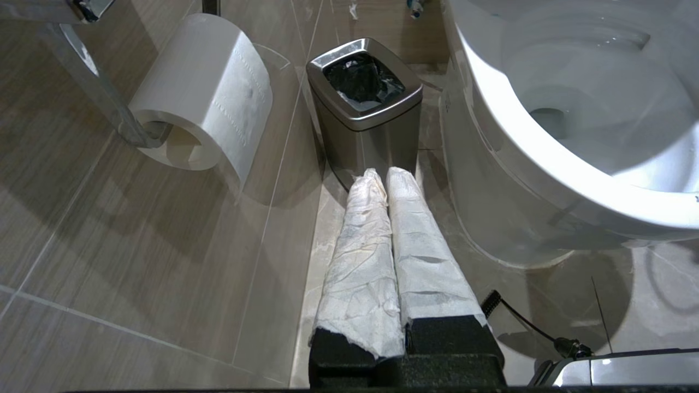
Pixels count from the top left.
What's the distance from my viewpoint to pixel <640, 33> in centimetres? Reply in plain English.

Roughly 54.6cm.

In this picture, how far from the camera is pixel <532, 138> in centimetres? Reply in plain English.

Estimated at 40.6cm.

Report the depth value at pixel <218, 84>. (in centimetres) Reply in plain English.

I'd say 24.2cm.

